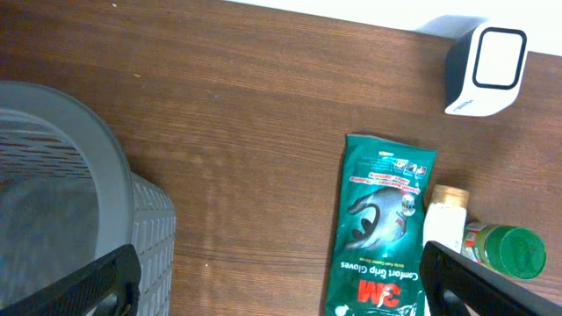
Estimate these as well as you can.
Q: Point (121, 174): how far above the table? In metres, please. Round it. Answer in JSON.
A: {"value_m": 0.28}
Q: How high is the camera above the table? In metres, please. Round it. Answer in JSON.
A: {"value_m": 0.44}
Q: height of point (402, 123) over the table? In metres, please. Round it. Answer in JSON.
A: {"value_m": 0.00}
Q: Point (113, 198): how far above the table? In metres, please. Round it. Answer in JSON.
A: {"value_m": 0.28}
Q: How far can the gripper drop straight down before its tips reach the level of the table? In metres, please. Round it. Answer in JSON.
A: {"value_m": 0.34}
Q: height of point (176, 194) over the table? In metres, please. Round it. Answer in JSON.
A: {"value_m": 0.00}
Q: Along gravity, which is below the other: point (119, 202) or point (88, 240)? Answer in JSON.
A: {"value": "point (88, 240)"}
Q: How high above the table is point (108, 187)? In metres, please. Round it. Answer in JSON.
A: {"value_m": 0.28}
